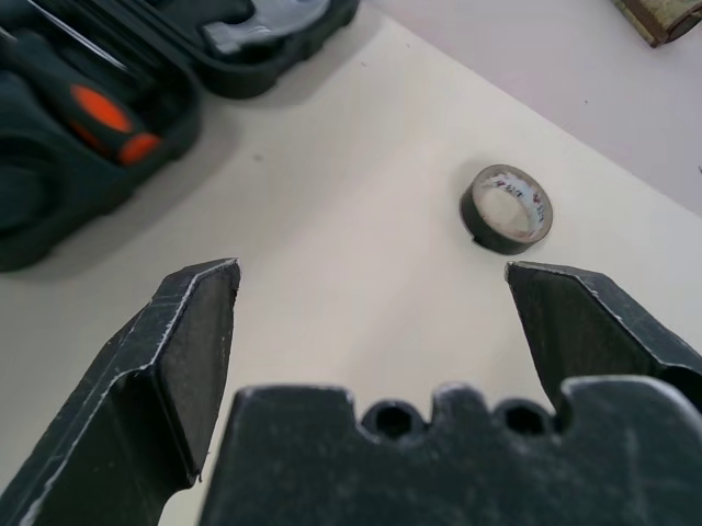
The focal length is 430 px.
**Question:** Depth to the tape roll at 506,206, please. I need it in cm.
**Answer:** 26.4 centimeters.

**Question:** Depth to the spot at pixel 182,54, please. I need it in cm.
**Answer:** 23.4 centimeters.

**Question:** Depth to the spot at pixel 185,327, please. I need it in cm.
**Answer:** 6.7 centimeters.

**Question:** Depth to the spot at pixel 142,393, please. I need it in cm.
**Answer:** 5.8 centimeters.

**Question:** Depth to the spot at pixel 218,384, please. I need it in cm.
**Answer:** 8.3 centimeters.

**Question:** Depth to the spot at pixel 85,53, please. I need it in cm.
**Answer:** 23.0 centimeters.

